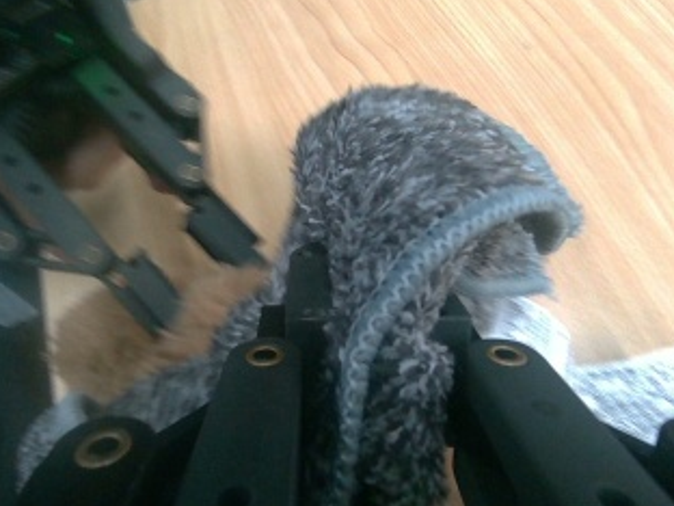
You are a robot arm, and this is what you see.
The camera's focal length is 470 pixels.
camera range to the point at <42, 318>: 0.25 metres
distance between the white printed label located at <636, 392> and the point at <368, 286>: 0.17 metres
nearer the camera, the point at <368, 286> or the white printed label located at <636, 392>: the point at <368, 286>
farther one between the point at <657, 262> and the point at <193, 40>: the point at <193, 40>
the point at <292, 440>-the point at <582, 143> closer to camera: the point at <292, 440>
